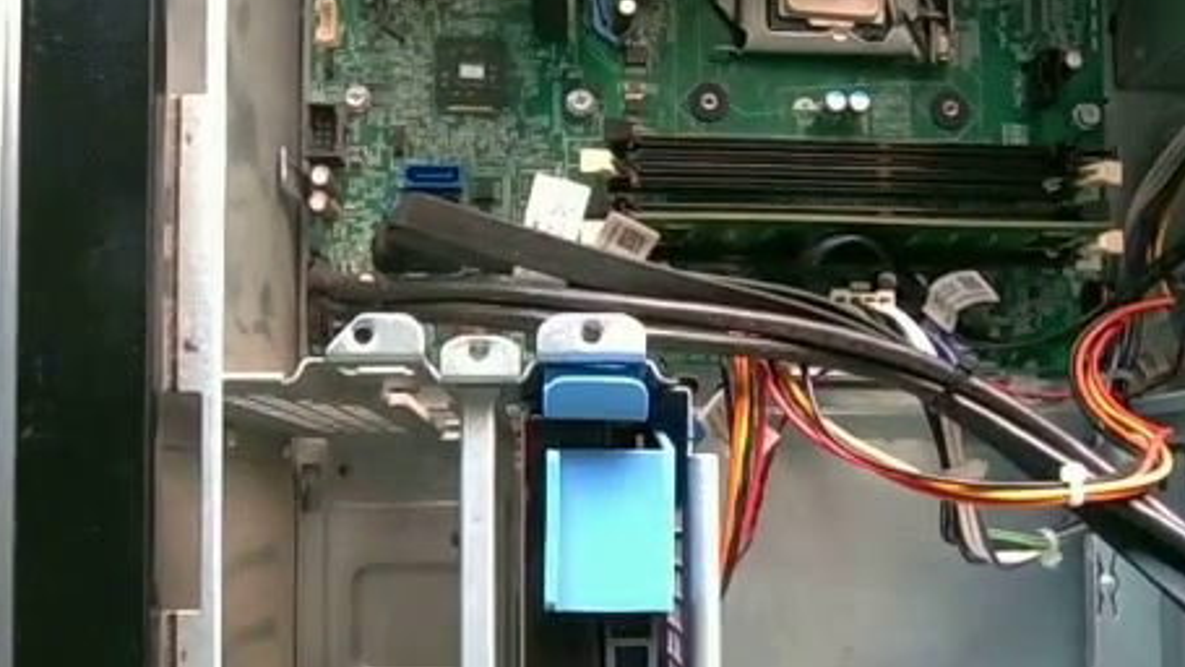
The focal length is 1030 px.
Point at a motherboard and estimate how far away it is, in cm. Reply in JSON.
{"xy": [787, 42], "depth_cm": 30.8}
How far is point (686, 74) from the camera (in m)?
0.31
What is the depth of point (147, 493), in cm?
14.2
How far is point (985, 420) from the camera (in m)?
0.25
